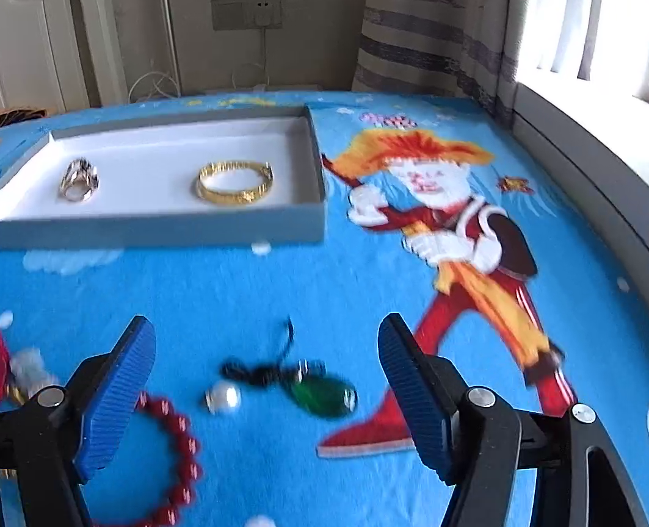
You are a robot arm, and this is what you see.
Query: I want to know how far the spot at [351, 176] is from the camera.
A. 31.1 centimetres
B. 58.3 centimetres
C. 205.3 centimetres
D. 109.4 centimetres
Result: A. 31.1 centimetres
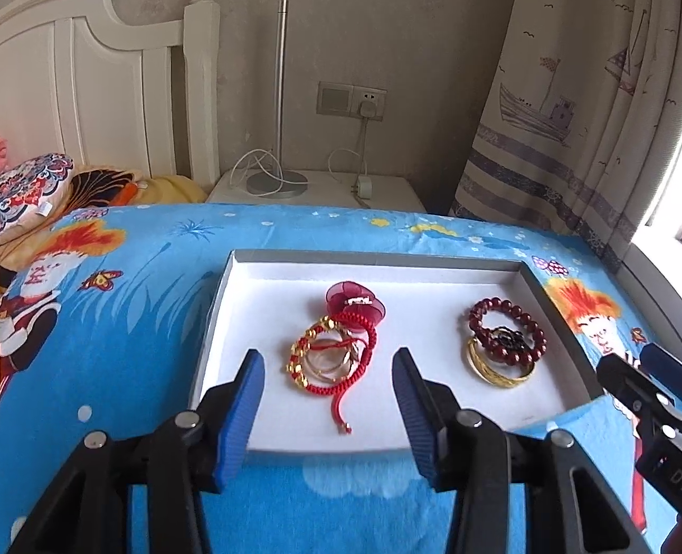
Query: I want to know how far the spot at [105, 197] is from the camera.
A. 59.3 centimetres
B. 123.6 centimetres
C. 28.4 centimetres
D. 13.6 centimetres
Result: A. 59.3 centimetres
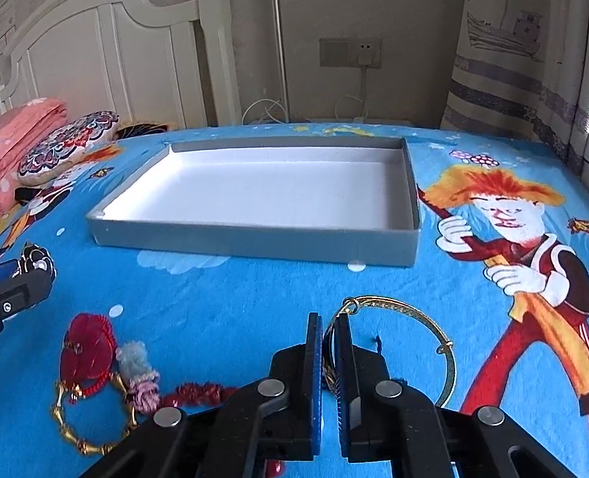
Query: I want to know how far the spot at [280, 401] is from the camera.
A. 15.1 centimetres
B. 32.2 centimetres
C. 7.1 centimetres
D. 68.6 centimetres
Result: C. 7.1 centimetres
